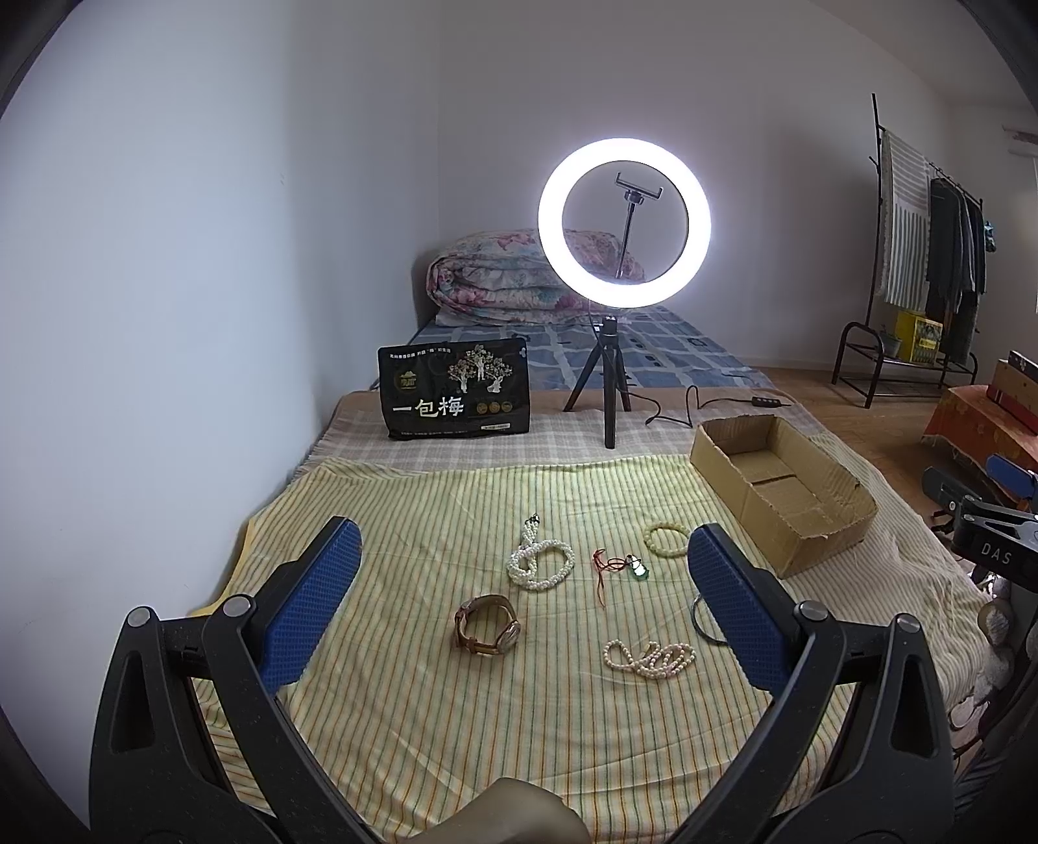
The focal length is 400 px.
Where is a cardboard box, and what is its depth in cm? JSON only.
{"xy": [782, 493], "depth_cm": 46.9}
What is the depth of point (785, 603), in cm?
6.6
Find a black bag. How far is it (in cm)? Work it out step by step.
Location: (454, 395)
Edges: (380, 394), (529, 385)
Apparent span = √((529 - 380)² + (394 - 385)²) = 149 px
Actual span ≈ 23.7 cm
Distance = focal length × actual span / apparent span = 400 × 23.7 / 149 = 63.6 cm
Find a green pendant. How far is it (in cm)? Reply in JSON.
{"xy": [622, 566], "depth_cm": 38.7}
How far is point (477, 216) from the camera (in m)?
1.623
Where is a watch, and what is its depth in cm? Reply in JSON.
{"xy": [488, 626], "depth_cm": 32.7}
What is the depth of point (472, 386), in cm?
62.5
